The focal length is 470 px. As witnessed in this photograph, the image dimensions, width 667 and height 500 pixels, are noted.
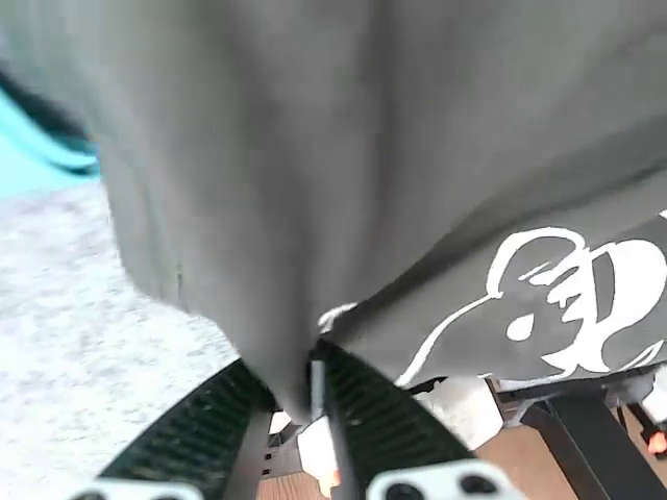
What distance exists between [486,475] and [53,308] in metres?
0.140

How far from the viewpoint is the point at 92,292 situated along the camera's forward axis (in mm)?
154

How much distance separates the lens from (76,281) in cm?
14.9

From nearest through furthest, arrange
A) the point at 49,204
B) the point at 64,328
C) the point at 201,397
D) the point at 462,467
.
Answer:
the point at 462,467 < the point at 201,397 < the point at 49,204 < the point at 64,328

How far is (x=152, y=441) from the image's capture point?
0.086 m

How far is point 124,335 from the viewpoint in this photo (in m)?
0.173

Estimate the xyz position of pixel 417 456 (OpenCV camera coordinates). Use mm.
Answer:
(16, 36, 82)

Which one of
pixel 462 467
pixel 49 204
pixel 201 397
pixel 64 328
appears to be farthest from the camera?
pixel 64 328

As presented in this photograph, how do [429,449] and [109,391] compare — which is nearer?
[429,449]

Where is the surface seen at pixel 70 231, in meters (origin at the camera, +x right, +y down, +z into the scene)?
(-0.071, -0.004, 0.135)

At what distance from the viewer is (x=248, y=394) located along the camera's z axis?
0.101 metres

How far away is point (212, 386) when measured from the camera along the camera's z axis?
0.334 feet

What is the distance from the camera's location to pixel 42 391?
0.186m

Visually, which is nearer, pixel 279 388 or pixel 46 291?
pixel 279 388

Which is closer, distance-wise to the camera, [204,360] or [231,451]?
[231,451]

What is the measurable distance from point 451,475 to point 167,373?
147mm

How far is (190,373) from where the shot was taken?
19.8 centimetres

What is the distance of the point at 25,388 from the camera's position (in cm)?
18.2

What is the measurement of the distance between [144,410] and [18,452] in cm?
6.2

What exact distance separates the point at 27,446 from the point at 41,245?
12.8 cm

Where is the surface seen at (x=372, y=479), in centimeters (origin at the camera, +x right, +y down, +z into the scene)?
(0.8, 3.8, 7.8)

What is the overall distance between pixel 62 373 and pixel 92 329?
0.029 m

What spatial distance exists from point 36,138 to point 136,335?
9.3 centimetres
